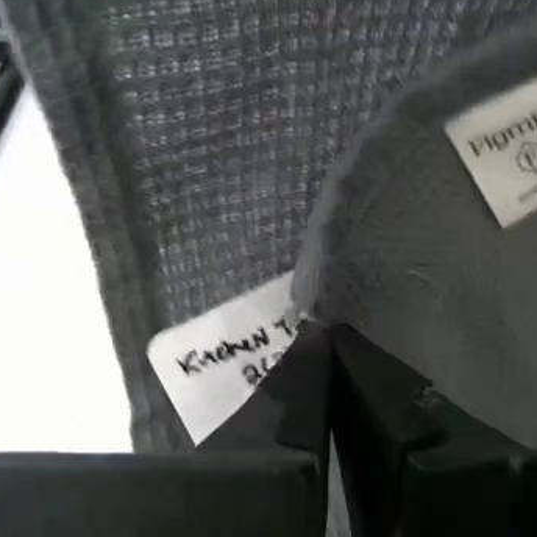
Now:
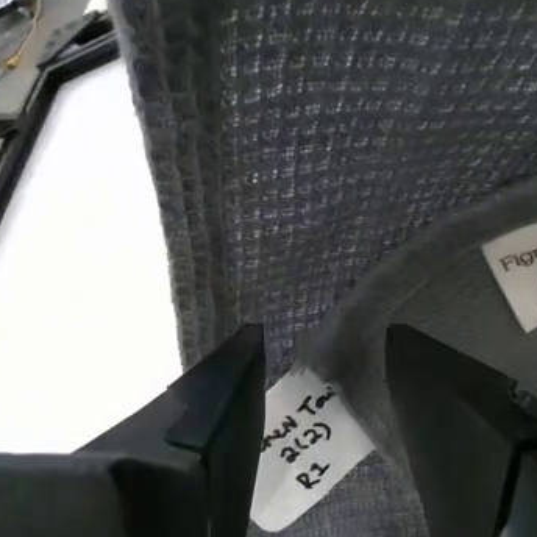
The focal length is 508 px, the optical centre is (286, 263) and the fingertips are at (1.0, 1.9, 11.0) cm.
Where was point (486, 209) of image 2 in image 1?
[446, 77]
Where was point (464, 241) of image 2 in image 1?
[425, 120]
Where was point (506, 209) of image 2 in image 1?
[470, 75]
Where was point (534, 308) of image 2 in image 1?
[512, 200]
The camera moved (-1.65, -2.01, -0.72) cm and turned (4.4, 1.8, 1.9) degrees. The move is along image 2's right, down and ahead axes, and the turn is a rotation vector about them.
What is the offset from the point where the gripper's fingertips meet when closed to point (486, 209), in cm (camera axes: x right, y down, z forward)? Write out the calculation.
Same point in image 1: (446, 77)
Lens distortion: small
With the camera's turn undone = (446, 77) rotated by (-4.4, -1.8, -1.9) degrees = (420, 117)
Disparity in y = 117 - 209 = -92 px
Pixels from centre = 117 - 263 = -146 px
Depth = (focal length × move down - pixels from centre × move ahead) / disparity = (508 × (-2.01) - (-146) × (-0.72)) / (-92) = (-1021.08 - 105.12) / (-92) = -1126.2 / (-92) = 12.2 cm
Right of the camera = (x - centre x) × depth / focal length = (486 - 286) × 12.2 / 508 = 4.8 cm
Down from the camera = (y - centre y) × depth / focal length = (209 - 263) × 12.2 / 508 = -1.3 cm
Offset = (right, down, depth) - fingertips = (4.8, -1.3, 12.2) - (1.0, 1.9, 11.0) = (3.8, -3.2, 1.2) cm
Is that point where the fingertips would close? no
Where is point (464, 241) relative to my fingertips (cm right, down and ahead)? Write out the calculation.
Same point in image 1: (425, 120)
Lens distortion: small
With the camera's turn undone = (425, 120) rotated by (-4.4, -1.8, -1.9) degrees = (402, 158)
Disparity in y = 158 - 241 = -83 px
Pixels from centre = 158 - 263 = -105 px
Depth = (focal length × move down - pixels from centre × move ahead) / disparity = (508 × (-2.01) - (-105) × (-0.72)) / (-83) = (-1021.08 - 75.6) / (-83) = -1096.68 / (-83) = 13.2 cm
Right of the camera = (x - centre x) × depth / focal length = (464 - 286) × 13.2 / 508 = 4.6 cm
Down from the camera = (y - centre y) × depth / focal length = (241 - 263) × 13.2 / 508 = -0.6 cm
Offset = (right, down, depth) - fingertips = (4.6, -0.6, 13.2) - (1.0, 1.9, 11.0) = (3.6, -2.5, 2.2) cm
Is that point where the fingertips would close? no
